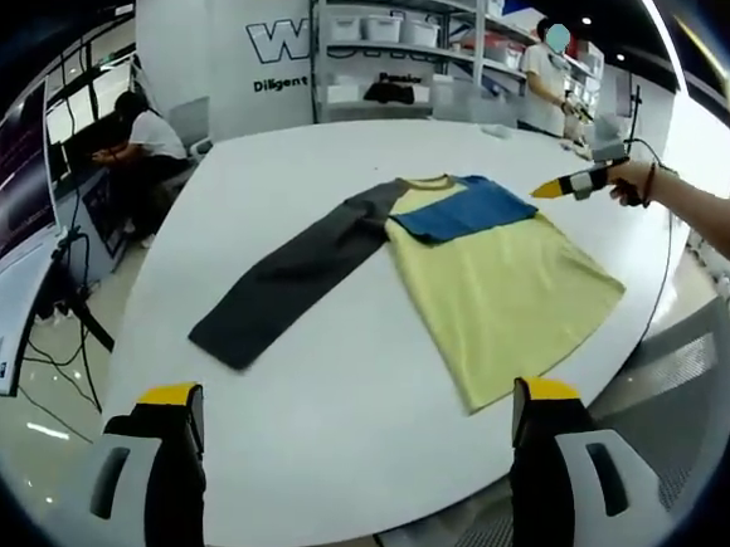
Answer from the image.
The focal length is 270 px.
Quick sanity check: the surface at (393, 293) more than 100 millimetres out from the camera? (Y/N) Y
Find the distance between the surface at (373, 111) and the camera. 2028 millimetres
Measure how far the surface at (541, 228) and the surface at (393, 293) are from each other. 339 millimetres
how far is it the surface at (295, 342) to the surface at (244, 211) 305 millimetres
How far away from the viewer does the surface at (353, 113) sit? 1990 millimetres
